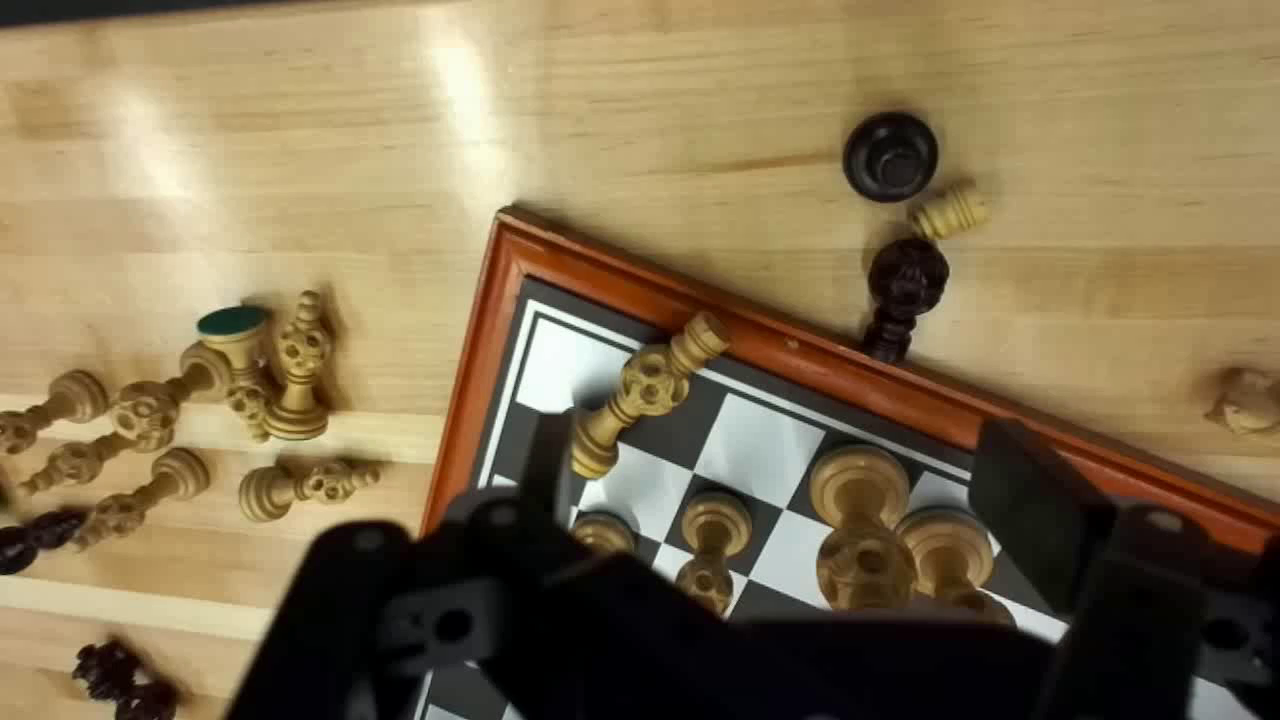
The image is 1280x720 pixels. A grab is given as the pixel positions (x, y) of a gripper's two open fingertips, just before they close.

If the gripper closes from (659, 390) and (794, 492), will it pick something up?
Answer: No

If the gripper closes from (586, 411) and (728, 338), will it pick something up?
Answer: No

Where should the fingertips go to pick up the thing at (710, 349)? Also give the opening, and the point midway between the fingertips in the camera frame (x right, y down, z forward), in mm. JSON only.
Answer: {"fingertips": [[604, 339], [693, 417]], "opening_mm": 46, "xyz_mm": [3, 7, 284]}

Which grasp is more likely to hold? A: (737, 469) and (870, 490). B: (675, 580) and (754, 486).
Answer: B

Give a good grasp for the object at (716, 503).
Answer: [[656, 533], [778, 541]]

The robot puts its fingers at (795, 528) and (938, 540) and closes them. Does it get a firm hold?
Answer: Yes

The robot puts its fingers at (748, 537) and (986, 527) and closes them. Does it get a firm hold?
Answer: Yes

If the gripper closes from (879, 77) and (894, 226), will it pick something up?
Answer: No

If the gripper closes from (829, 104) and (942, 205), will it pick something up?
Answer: No

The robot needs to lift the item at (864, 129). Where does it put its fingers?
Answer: [[817, 197], [960, 110]]

